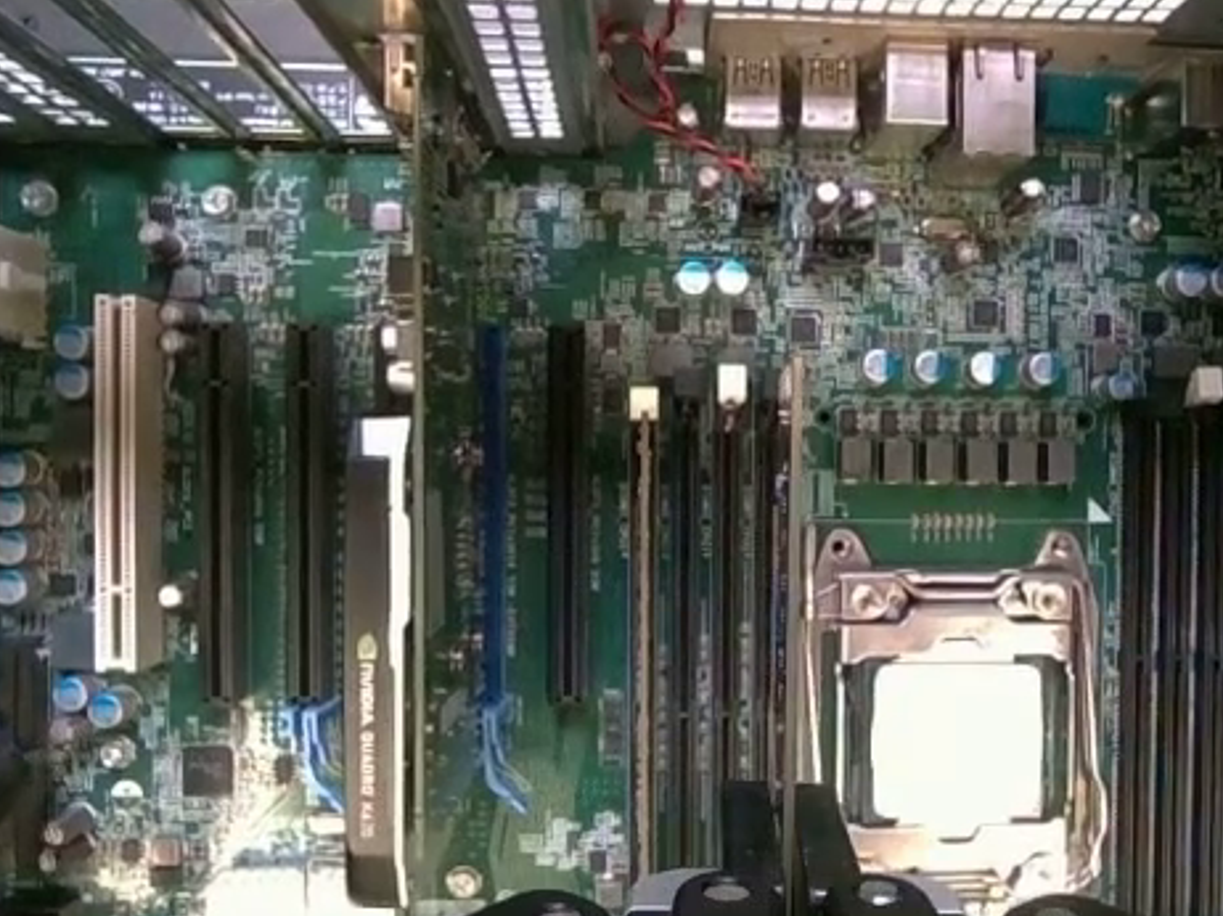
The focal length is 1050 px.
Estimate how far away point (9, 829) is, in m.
0.23
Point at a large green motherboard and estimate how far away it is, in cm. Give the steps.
Location: (716, 398)
Edge pixels: (6, 620), (1120, 536)
Size in pixels = sqrt((1120 - 6)^2 + (620 - 536)^2) = 1117 px
Real size: about 27.3 cm
Depth = focal length * real size / size in pixels = 1050 * 27.3 / 1117 = 25.7 cm
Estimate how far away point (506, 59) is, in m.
0.19
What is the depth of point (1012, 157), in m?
0.23
